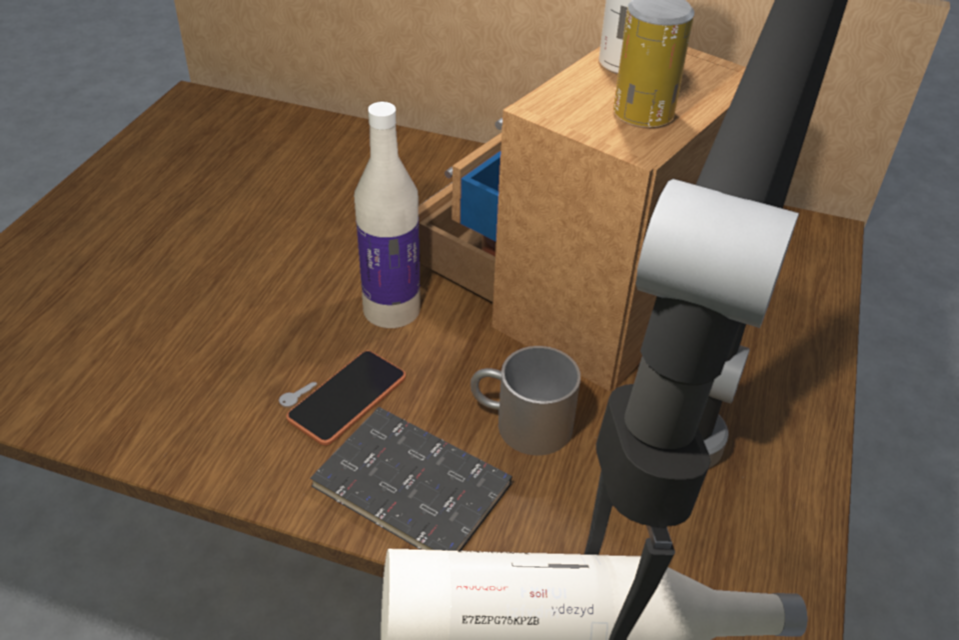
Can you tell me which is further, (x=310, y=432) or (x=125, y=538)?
(x=125, y=538)

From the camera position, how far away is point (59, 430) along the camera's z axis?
1071 millimetres

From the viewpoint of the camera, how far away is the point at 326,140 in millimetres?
1535

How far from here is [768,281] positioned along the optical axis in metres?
0.45

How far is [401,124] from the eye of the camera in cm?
162.6

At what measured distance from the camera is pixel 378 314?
1.20 metres

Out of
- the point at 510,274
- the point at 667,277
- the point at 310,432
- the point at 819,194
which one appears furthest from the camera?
the point at 819,194

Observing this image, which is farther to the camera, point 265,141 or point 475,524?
point 265,141

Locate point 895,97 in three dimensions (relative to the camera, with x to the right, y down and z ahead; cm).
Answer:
(59.2, -31.6, 131.8)

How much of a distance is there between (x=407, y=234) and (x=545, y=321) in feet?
0.66

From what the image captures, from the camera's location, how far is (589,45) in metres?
1.42

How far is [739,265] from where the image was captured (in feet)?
1.50

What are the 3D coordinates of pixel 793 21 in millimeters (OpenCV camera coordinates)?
(202, -192, 595)

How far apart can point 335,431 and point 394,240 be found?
23.7 centimetres

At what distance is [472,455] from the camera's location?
1.04 m

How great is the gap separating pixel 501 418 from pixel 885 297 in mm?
1654

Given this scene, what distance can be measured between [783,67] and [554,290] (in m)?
0.56
